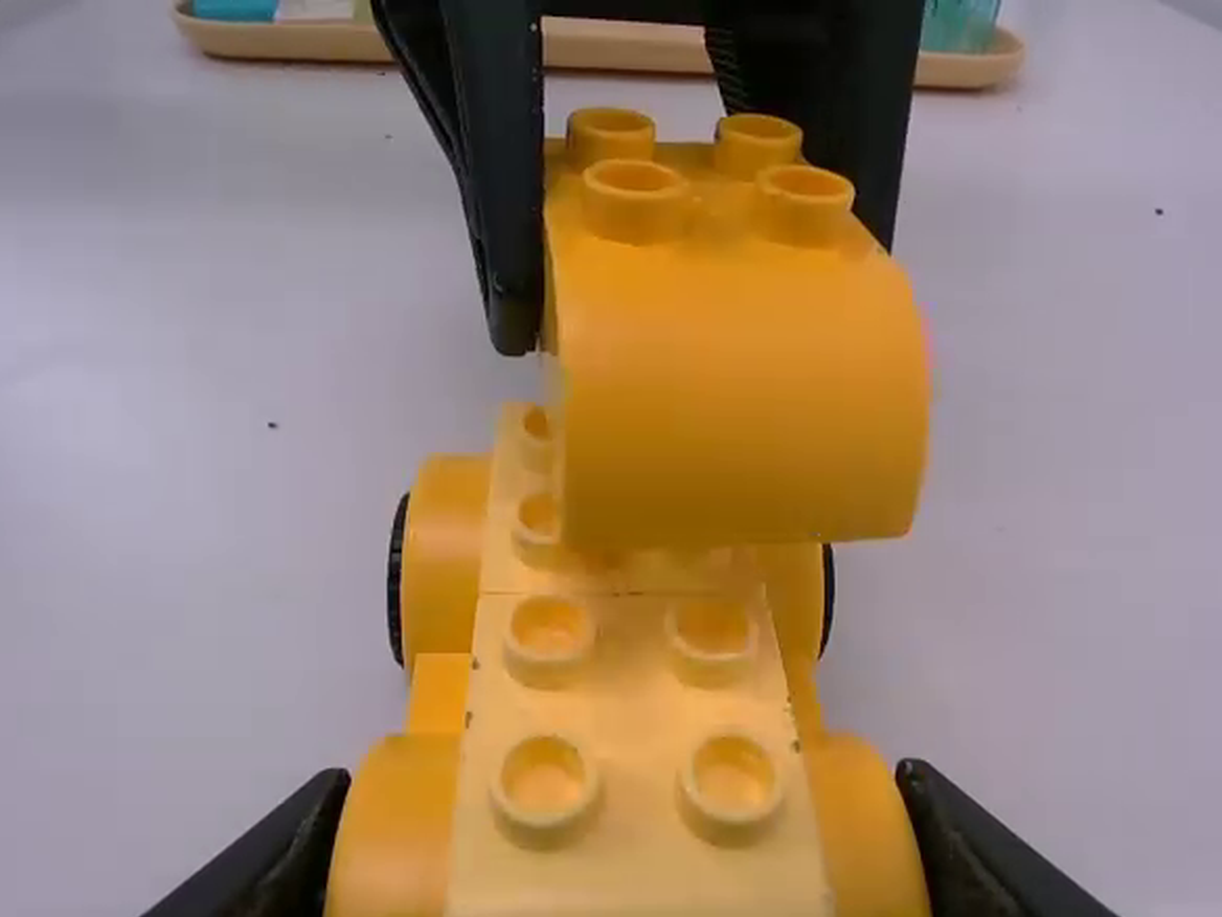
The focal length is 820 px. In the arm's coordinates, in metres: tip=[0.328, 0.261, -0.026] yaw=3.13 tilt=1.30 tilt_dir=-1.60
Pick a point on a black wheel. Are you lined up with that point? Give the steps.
Black wheel: pixel (394, 587)
Spot straight below the gripper: (628, 813)
Error right in the image ≈ -0.031 m
Error up in the image ≈ 0.026 m
Image right, in the arm's axes = (cos(yaw), sin(yaw)) = (cos(3.13), sin(3.13)) = (-1.000, 0.012)
Image up, in the arm's axes = (-sin(yaw), cos(yaw)) = (-0.012, -1.000)
Move = error right × image right + error up × image up = -0.031 × (-1.000, 0.012) + 0.026 × (-0.012, -1.000) = (0.031, -0.026) m
New position = tip + move = (0.328, 0.261) + (0.031, -0.026) = (0.359, 0.235) m
Distance to move = √(0.031² + (-0.026)²) = 0.040 m
Lined up (within 0.02 m)? 0.040 ≥ 0.02, so no
